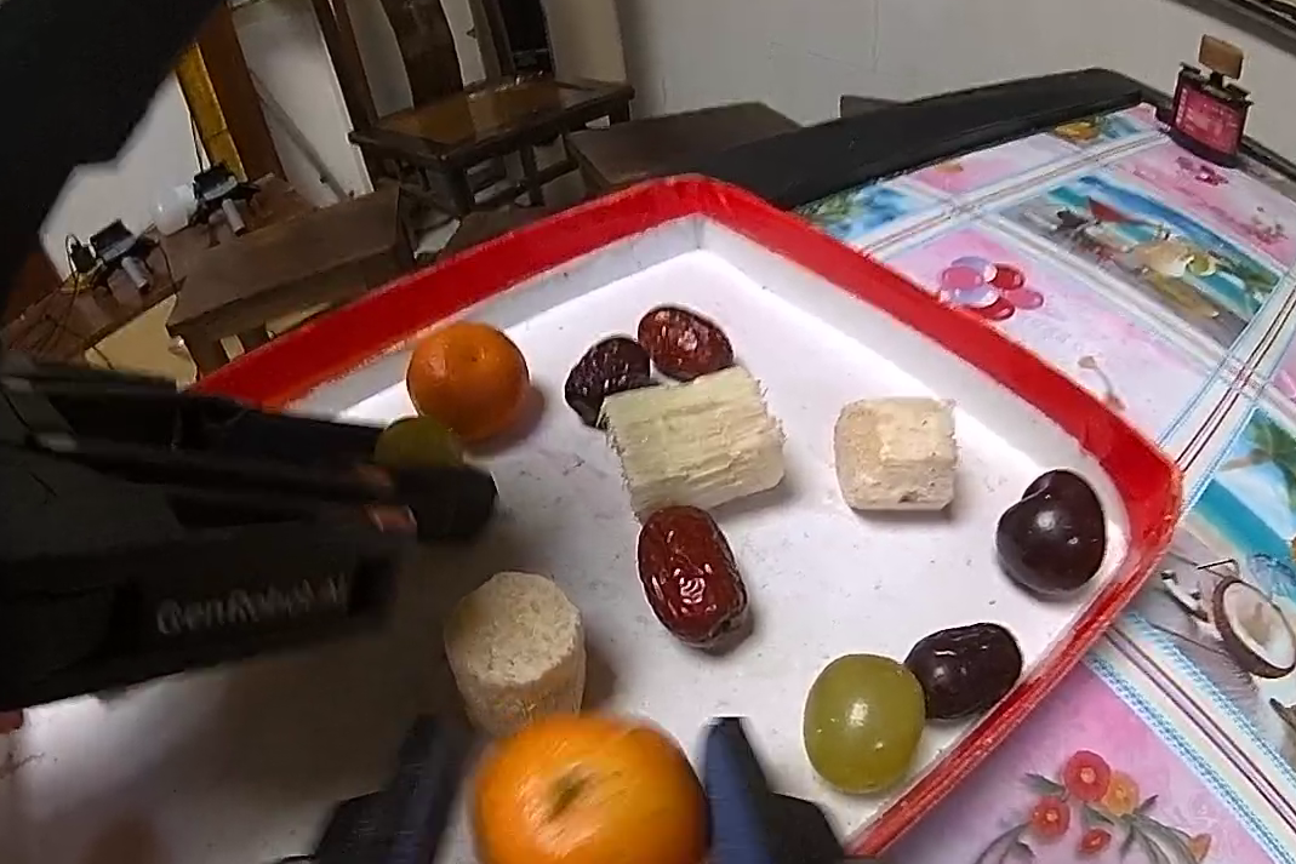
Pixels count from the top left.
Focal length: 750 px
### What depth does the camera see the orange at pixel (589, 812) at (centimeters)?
9.6cm.

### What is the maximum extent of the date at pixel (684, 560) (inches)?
1.2in.

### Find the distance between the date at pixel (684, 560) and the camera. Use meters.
0.150m.

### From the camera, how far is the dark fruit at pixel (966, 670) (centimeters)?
13.0cm.

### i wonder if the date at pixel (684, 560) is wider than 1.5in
No.

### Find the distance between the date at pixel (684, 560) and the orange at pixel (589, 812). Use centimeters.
6.7cm.

